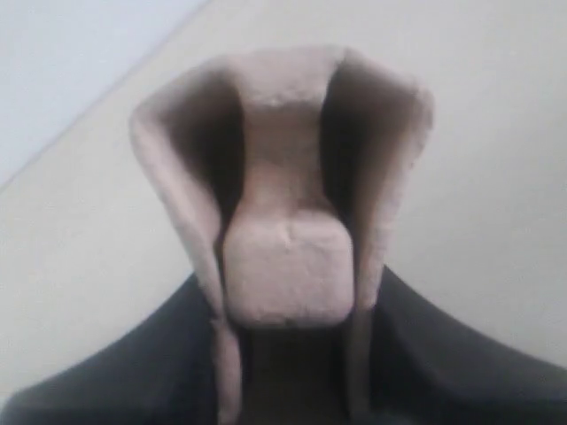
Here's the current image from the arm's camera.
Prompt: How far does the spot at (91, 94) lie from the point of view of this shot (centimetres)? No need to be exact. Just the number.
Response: 46

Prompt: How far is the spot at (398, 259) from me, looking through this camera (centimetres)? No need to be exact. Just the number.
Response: 31

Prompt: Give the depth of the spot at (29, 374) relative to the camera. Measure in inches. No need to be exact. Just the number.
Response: 18

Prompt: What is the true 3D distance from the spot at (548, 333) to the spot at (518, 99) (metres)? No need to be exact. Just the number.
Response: 0.15

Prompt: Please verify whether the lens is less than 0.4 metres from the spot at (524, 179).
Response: yes

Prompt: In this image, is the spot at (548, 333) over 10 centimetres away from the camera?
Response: yes

